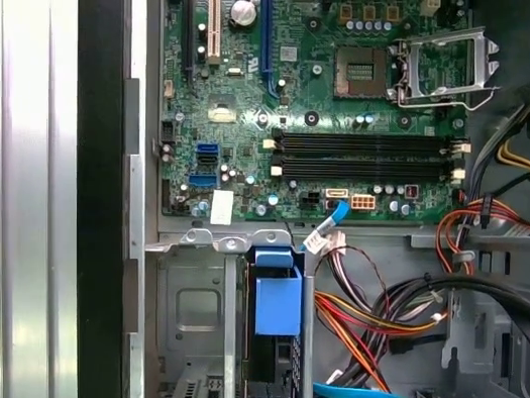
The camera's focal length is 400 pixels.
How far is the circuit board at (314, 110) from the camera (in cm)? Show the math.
True span ≈ 24.3 cm
Opposite edges: (162, 108), (463, 112)
Span in the image = sqrt((463 - 162)^2 + (112 - 108)^2) = 301 px
Depth = focal length * true span / span in the image = 400 * 24.3 / 301 = 32.3 cm
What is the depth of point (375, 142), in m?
0.316
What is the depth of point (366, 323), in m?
0.266
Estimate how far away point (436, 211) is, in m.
0.324
